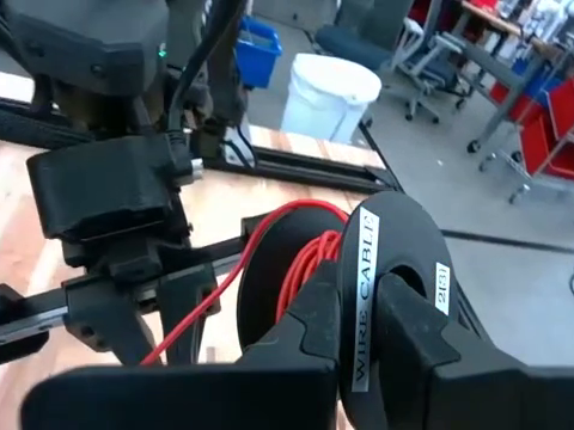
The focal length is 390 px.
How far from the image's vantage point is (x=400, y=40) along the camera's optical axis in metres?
2.836

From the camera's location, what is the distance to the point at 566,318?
194.6cm

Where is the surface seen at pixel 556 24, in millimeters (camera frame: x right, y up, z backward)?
(1992, 1411, -2681)

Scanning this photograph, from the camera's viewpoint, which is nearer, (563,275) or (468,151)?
(563,275)

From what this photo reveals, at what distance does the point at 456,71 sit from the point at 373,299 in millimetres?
3923

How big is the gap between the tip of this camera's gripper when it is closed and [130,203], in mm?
107

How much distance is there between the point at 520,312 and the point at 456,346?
7.272 ft

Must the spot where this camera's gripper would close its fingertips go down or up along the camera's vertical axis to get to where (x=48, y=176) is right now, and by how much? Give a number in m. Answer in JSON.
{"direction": "up", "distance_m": 0.035}

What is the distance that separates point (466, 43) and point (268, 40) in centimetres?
214.1

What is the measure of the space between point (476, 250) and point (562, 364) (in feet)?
2.376

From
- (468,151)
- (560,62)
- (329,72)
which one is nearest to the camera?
(329,72)

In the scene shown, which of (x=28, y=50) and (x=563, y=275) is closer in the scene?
(x=28, y=50)

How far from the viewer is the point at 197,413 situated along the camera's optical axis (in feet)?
0.119

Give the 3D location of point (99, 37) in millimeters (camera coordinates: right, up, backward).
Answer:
(-81, 77, -175)

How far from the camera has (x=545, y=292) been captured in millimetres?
2068

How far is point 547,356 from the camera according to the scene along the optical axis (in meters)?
1.691

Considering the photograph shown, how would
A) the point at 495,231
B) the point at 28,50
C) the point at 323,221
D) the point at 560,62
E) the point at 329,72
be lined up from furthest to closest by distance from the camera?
the point at 560,62
the point at 495,231
the point at 329,72
the point at 28,50
the point at 323,221

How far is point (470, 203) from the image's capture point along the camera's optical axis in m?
2.607

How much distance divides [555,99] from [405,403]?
333.8 cm

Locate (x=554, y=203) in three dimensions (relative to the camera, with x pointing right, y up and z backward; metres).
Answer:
(2.254, 0.095, -3.065)

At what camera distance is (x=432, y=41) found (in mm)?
3255

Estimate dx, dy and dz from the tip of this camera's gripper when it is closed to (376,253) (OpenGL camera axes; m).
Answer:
(0.004, 0.009, 0.006)

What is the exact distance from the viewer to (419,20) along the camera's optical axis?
10.549ft

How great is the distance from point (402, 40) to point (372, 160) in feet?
7.911

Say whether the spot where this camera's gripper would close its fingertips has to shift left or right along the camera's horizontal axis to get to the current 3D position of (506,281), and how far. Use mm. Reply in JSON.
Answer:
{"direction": "right", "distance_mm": 1196}

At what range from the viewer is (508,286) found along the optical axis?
2016 mm

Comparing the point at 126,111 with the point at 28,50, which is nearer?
the point at 28,50
